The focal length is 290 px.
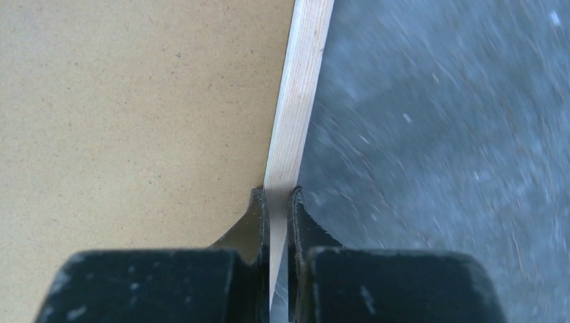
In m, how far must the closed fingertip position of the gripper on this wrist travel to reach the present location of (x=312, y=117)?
0.045

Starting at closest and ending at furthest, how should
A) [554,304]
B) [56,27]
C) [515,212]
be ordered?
1. [56,27]
2. [515,212]
3. [554,304]

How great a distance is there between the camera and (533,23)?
0.159 metres

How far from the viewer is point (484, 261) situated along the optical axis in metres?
0.204

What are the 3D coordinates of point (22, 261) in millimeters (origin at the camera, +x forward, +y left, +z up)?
(146, 132, -50)

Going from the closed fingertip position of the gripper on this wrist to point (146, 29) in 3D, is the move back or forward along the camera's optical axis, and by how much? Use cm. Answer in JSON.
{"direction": "back", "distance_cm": 2.5}

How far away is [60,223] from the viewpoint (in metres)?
0.143

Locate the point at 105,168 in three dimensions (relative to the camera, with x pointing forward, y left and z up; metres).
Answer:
(0.138, 0.085, -0.003)

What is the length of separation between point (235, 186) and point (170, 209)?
36 millimetres

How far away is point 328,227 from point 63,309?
0.157m

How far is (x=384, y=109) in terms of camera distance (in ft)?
0.528

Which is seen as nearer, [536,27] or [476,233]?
[536,27]

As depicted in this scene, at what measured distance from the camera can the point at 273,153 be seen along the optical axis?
5.65 inches

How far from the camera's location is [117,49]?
0.125 metres

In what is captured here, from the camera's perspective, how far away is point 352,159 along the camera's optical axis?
167mm

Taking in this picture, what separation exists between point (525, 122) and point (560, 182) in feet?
0.185

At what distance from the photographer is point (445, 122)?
0.553 feet

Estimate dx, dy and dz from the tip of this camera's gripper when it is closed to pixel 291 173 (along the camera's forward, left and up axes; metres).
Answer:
(-0.002, -0.006, 0.011)

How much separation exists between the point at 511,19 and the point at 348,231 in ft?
0.487

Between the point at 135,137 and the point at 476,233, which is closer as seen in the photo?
the point at 135,137

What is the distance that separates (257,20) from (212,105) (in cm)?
4.4

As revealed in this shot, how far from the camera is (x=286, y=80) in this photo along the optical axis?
0.136m

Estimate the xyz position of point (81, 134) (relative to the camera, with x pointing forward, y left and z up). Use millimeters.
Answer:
(132, 93, 13)

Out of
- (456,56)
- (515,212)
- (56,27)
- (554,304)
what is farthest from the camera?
(554,304)

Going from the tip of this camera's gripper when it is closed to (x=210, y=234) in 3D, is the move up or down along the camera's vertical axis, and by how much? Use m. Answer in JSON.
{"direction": "down", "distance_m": 0.022}

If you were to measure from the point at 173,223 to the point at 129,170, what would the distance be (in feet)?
0.115

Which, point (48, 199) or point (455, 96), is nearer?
point (48, 199)
